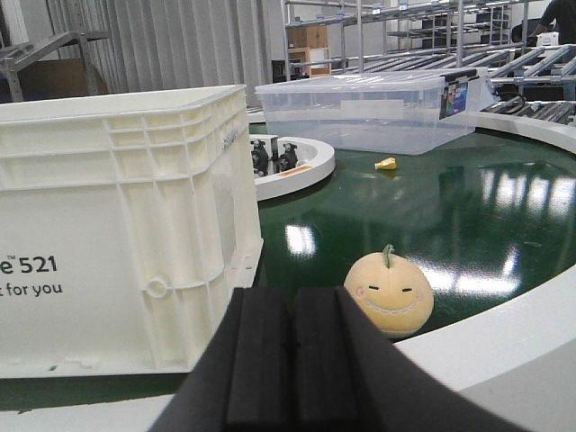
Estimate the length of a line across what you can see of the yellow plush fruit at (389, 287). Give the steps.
True size ≈ 8.0 cm
Endpoints: (362, 257), (422, 324)
Size in the image = √((422 - 362)² + (324 - 257)²) = 90 px
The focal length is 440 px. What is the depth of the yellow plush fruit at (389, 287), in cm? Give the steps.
Distance from the camera = focal length · true size / size in the image = 440 · 8.0 / 90 = 39.1 cm
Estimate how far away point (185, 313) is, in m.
0.357
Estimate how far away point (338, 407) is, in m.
0.076
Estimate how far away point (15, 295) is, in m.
0.360
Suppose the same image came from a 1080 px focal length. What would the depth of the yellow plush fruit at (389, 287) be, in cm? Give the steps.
Distance from the camera = focal length · true size / size in the image = 1080 · 8.0 / 90 = 96.0 cm
